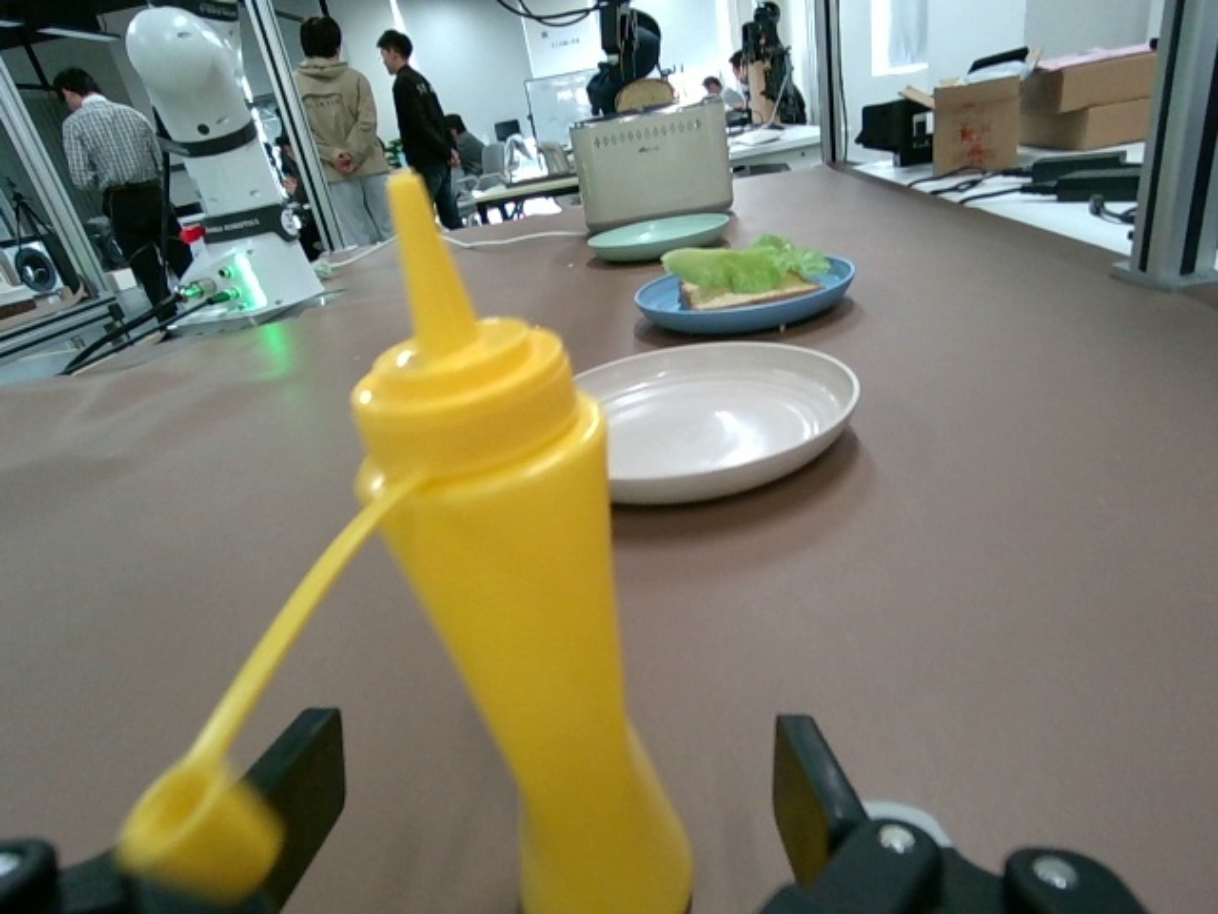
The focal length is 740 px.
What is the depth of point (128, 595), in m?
0.383
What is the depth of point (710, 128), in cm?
115.6
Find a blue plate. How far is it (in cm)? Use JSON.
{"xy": [674, 313], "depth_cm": 60.9}
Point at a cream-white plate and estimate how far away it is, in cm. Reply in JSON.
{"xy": [712, 419], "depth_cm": 44.7}
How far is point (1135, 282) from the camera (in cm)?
56.1
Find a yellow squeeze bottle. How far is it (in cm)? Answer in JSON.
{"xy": [471, 410], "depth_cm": 10.9}
